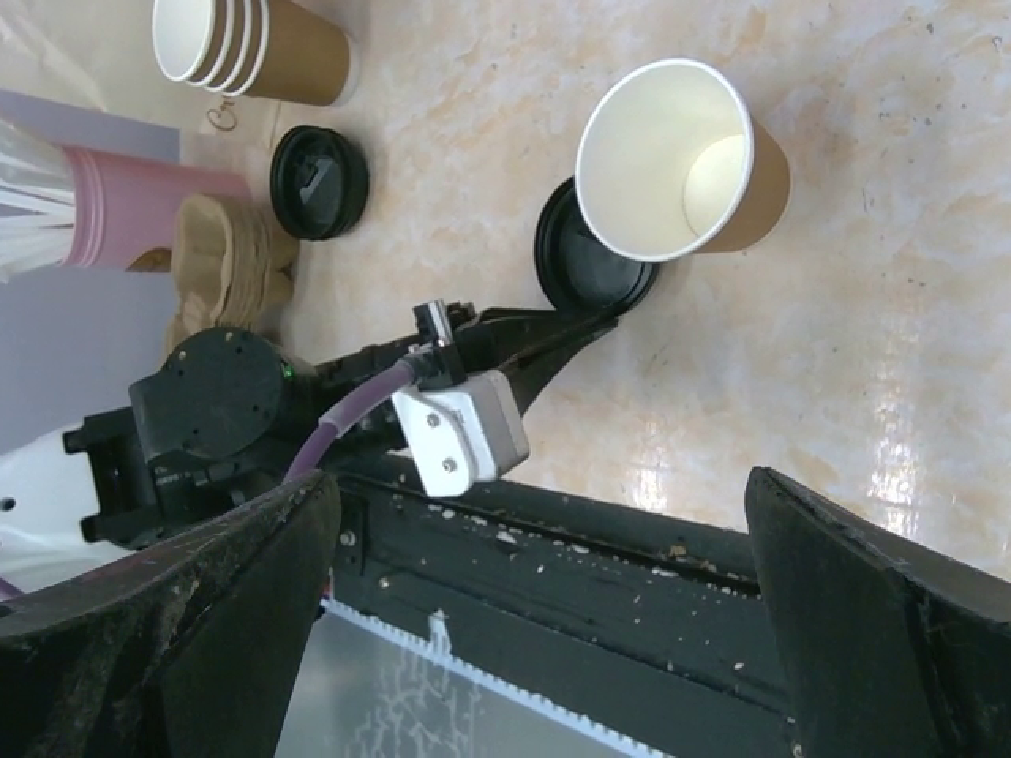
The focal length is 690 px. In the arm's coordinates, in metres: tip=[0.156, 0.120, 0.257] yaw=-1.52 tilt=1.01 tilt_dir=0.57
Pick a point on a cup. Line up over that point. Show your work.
Cup: at (683, 172)
Spot straight below the gripper: (849, 410)
Offset right in the image ~ -0.088 m
Offset up in the image ~ 0.131 m
Image right, in the arm's axes = (cos(yaw), sin(yaw)) = (cos(-1.52), sin(-1.52)) = (0.051, -0.999)
Image up, in the arm's axes = (-sin(yaw), cos(yaw)) = (0.999, 0.051)
Move = offset right * image right + offset up * image up = -0.088 * (0.051, -0.999) + 0.131 * (0.999, 0.051) = (0.126, 0.095) m
Goal = tip + move = (0.156, 0.120) + (0.126, 0.095) = (0.282, 0.215) m
Distance to move = sqrt(0.126**2 + 0.095**2) = 0.158 m
Already lined up (within 0.02 m)? 0.158 >= 0.02, so no
